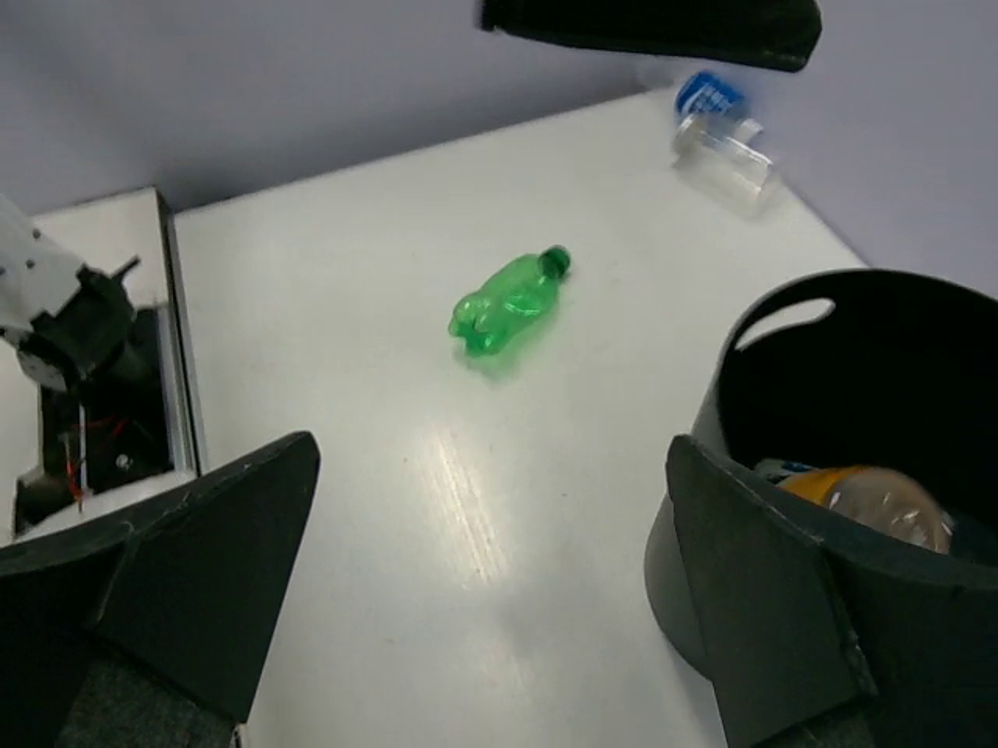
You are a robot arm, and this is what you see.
gripper opening for the green bottle: 59mm.
estimated depth of the green bottle: 595mm.
